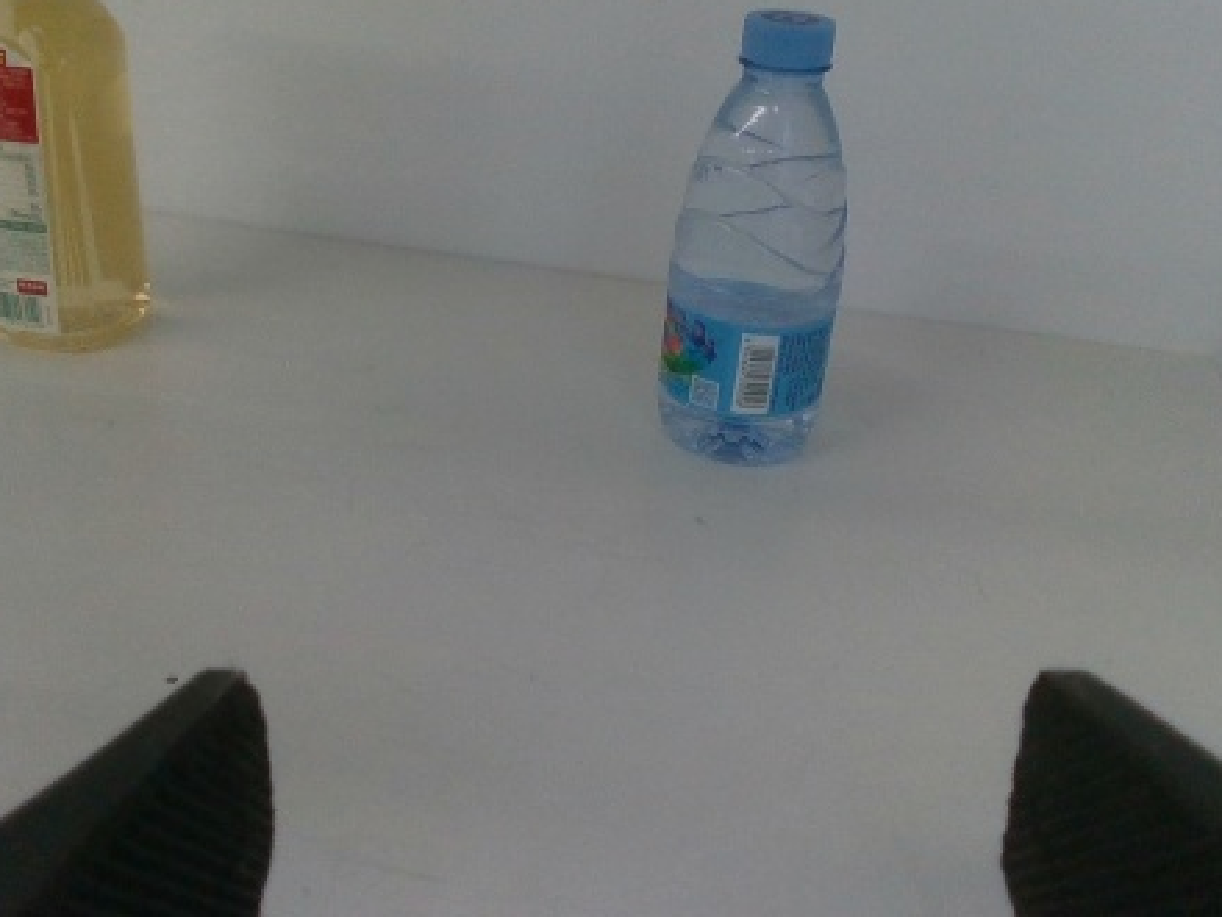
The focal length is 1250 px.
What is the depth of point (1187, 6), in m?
0.550
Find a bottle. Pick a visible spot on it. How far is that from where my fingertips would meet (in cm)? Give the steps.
Where the fingertips would meet: at (652, 751), depth ~ 11.9 cm
Bottle: at (759, 223), depth ~ 44.9 cm
Forward = object depth - fingertip depth = 44.9 - 11.9 = 33.0 cm
Right of the fingertips ~ 5.7 cm
Down from the fingertips ~ -10.1 cm
Distance = sqrt(forward**2 + right**2 + down**2) = sqrt(33.0**2 + 5.7**2 + (-10.1)**2) = 35.0 cm
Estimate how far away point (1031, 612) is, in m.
0.428
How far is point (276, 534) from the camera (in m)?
0.432
